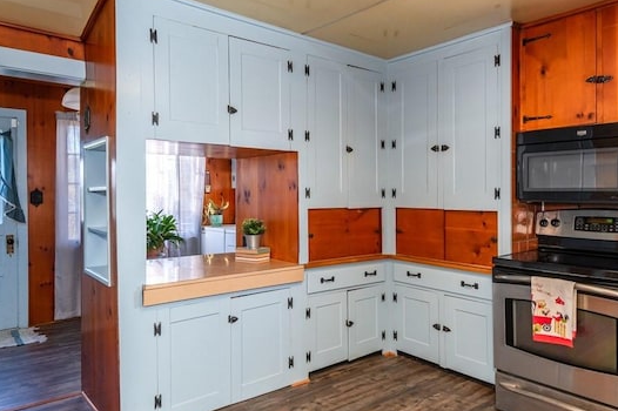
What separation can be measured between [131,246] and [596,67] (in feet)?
9.52

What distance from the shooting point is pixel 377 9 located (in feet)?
8.97

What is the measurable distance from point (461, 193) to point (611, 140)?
99cm

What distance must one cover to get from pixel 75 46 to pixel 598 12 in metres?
3.34

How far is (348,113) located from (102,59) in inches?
68.4

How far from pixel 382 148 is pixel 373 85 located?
53 cm

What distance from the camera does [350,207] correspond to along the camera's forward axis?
3.55 meters

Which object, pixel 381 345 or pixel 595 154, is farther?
pixel 381 345

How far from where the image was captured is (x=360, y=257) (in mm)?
3583

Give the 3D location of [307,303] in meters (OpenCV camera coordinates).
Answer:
(-0.01, 0.70, 3.24)

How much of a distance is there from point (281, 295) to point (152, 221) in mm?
1280

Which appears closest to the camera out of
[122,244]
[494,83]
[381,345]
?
[122,244]

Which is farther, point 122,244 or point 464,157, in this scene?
point 464,157

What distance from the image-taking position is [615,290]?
2232mm

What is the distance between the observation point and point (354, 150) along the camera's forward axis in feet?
11.7

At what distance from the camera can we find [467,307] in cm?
315

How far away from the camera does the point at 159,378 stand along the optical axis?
257 cm

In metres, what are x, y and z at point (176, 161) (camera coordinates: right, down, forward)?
(-1.59, -0.53, 5.51)

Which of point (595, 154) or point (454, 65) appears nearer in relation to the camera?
point (595, 154)

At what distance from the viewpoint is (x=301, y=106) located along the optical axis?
3.24m

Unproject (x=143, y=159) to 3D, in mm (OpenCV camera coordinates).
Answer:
(-909, -257, 2537)

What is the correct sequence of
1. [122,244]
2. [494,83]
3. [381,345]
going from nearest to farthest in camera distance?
[122,244], [494,83], [381,345]

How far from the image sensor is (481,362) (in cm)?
307
